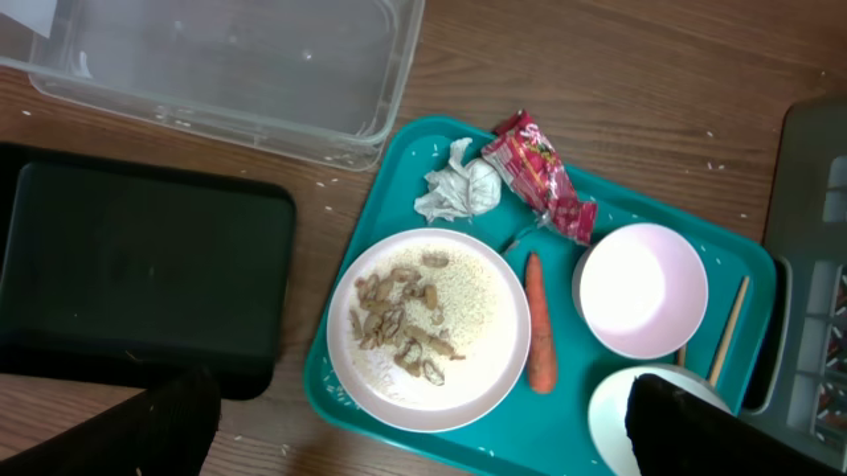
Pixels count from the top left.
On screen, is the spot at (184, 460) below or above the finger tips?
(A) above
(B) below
(B)
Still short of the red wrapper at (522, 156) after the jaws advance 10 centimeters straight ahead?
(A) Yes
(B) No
(A)
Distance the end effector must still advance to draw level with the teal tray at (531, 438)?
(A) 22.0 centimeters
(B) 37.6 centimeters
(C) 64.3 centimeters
(A)
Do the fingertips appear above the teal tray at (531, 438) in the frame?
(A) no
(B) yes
(B)
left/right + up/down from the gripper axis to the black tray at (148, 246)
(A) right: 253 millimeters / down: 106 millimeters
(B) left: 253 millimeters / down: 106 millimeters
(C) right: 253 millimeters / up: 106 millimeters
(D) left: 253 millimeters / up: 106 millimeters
(B)
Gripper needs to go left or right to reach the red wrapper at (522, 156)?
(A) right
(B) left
(A)
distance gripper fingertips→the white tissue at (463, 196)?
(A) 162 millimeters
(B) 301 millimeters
(B)
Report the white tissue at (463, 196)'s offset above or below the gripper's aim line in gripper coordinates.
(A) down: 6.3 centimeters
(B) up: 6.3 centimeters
(A)
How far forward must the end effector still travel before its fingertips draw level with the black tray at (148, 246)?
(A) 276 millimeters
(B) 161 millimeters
(A)
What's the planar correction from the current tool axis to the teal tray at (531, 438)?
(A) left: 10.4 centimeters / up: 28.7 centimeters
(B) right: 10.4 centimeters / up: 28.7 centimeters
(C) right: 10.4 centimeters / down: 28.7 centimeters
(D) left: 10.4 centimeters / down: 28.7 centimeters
(C)
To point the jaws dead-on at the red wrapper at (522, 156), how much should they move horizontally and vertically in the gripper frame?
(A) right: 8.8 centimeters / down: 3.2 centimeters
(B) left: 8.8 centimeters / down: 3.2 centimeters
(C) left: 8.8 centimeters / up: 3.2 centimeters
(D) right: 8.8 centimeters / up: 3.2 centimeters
(A)
